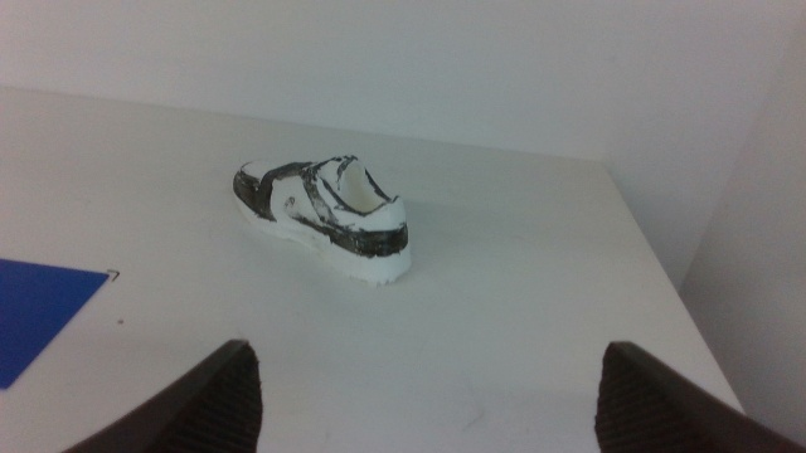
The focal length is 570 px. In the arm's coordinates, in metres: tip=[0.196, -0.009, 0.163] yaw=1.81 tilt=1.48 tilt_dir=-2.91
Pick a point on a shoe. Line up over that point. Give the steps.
Shoe: at (325, 215)
Going straight down, the gripper lands: below the picture
Gap right in the picture ≈ -0.054 m
Gap up in the picture ≈ 0.257 m
Picture right, in the arm's axes = (cos(yaw), sin(yaw)) = (cos(1.81), sin(1.81)) = (-0.237, 0.972)
Picture up, in the arm's axes = (-sin(yaw), cos(yaw)) = (-0.972, -0.237)
Move = gap right * picture right + gap up * picture up = -0.054 * (-0.237, 0.972) + 0.257 * (-0.972, -0.237) = (-0.237, -0.113) m
Goal = tip + move = (0.196, -0.009) + (-0.237, -0.113) = (-0.041, -0.122) m
Distance to move = sqrt((-0.237)^2 + (-0.113)^2) = 0.263 m
Already lined up (within 0.02 m)? 0.263 >= 0.02, so no
